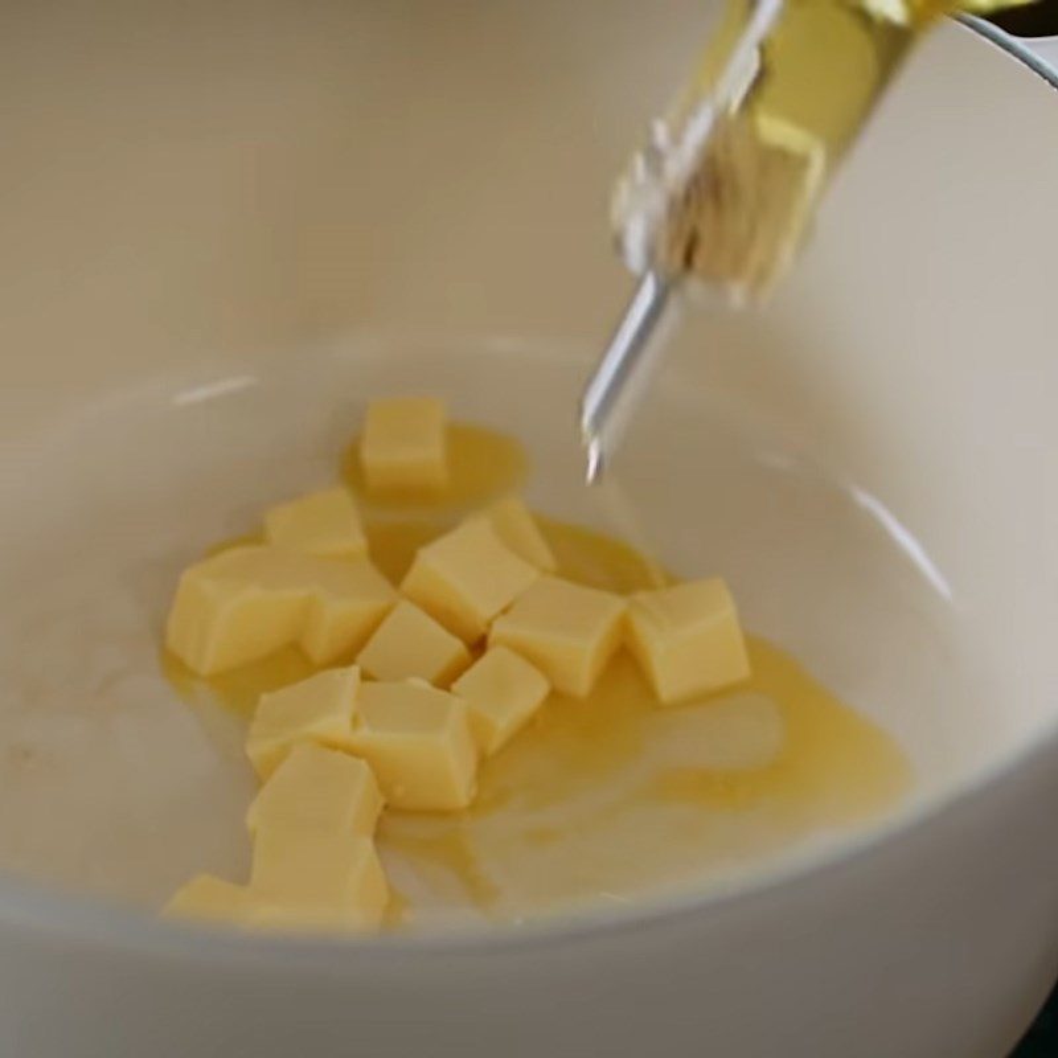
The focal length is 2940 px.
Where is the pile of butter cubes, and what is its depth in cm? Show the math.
Position in the image: (405, 668)
Edges: (171, 902), (718, 581)
Size in pixels = sqrt((718 - 171)**2 + (902 - 581)**2) = 634 px
Actual size ~ 10.5 cm
Distance = focal length * actual size / size in pixels = 2940 * 10.5 / 634 = 48.7 cm
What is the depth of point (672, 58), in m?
0.53
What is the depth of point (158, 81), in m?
0.53
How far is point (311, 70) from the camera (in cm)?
54.0
